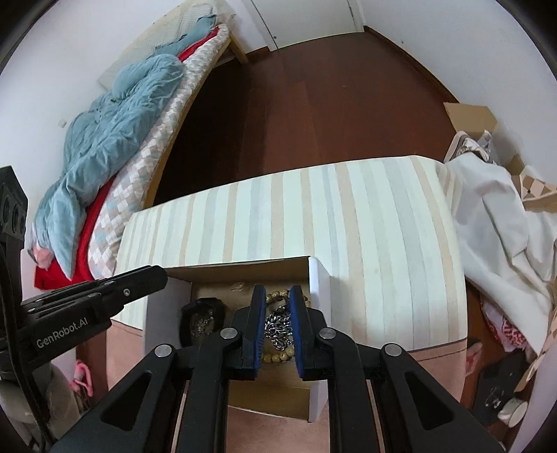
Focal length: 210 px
how much farther point (379, 196) is than point (316, 370): 14.8 centimetres.
point (173, 290) vs point (322, 151) farther: Point (322, 151).
depth reading for point (312, 63): 113.8 centimetres.
range to point (307, 143): 86.0 centimetres.
point (363, 314) distance to camera: 18.0 centimetres.
